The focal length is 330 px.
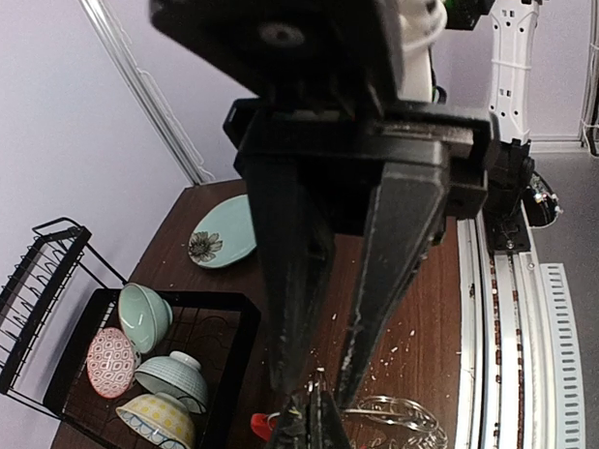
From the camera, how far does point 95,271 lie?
2.047 ft

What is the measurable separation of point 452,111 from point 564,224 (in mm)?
489

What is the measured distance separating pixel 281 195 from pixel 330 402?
63 millimetres

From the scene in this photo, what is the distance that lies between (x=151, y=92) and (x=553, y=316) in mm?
954

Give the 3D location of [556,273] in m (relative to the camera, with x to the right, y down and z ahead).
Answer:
(0.369, 0.067, 0.362)

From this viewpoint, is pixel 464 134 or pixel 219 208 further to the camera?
pixel 219 208

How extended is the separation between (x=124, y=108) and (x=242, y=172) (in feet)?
2.545

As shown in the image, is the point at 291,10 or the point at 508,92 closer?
the point at 291,10

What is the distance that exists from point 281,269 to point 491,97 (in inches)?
15.97

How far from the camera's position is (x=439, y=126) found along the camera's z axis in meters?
0.097

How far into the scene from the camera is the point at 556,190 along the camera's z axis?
1.488 feet

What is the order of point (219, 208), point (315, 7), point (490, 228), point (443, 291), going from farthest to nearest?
point (219, 208)
point (490, 228)
point (443, 291)
point (315, 7)

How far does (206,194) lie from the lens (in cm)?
83.0

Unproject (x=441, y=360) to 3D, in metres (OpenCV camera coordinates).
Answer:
(0.178, 0.170, 0.357)

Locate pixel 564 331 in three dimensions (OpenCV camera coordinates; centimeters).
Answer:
(34.2, 13.4, 30.7)

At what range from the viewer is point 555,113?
0.502 meters

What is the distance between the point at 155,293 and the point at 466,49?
687 mm

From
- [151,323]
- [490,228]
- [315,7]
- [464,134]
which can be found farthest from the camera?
[151,323]

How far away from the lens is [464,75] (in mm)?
510

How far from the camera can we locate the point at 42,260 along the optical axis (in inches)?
18.85

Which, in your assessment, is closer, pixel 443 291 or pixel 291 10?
pixel 291 10

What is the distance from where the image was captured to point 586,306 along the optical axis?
1.021 ft

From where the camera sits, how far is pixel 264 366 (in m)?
0.437
